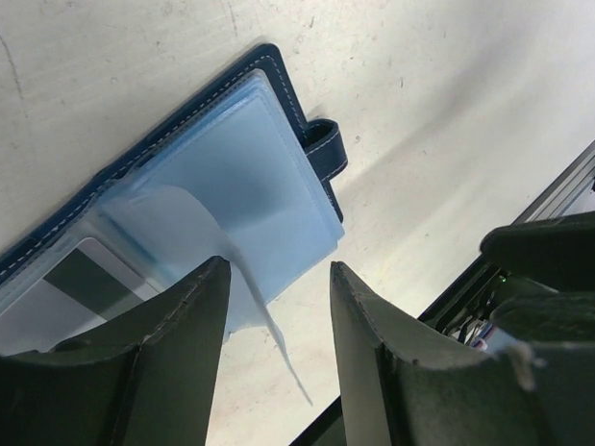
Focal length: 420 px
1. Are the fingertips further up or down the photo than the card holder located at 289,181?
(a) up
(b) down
b
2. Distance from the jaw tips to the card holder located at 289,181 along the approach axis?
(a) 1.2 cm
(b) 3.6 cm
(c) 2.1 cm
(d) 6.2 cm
b
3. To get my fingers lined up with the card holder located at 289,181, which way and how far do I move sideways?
0.4 cm right.
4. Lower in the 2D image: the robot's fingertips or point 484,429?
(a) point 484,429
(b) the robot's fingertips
a
